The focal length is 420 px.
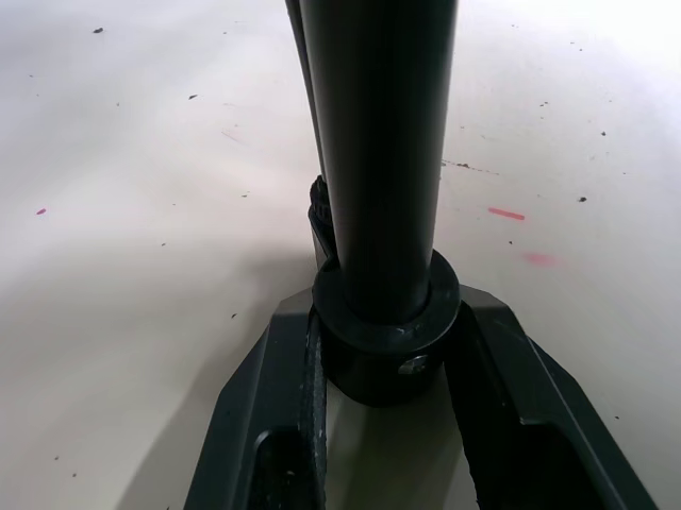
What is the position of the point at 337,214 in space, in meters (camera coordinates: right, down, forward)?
(-0.001, -0.006, 0.063)

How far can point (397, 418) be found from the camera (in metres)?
0.088

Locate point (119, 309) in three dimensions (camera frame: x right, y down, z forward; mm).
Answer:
(-56, 14, 105)

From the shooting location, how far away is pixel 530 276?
0.117 m

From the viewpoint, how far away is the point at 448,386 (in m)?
0.088

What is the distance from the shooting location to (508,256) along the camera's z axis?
121mm

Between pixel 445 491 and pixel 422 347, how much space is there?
0.107 feet

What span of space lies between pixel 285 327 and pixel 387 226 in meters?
0.026

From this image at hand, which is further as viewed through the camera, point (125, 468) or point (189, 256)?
point (189, 256)

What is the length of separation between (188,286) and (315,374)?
0.190ft

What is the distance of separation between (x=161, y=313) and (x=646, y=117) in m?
0.193

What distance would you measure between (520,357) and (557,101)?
0.148 meters

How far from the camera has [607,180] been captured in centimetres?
14.3

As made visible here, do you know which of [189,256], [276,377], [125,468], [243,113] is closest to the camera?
[276,377]

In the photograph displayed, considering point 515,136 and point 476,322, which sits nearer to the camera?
point 476,322

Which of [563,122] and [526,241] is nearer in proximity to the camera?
[526,241]

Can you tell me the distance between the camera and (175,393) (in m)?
0.092

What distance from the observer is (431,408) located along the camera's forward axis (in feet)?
0.291

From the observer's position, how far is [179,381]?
9.4 cm

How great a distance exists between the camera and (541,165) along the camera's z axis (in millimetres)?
147

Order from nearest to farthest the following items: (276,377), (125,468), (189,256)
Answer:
(276,377), (125,468), (189,256)

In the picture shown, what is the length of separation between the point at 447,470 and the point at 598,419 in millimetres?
33

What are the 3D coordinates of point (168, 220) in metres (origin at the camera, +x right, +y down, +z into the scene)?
(-0.051, -0.010, 0.123)
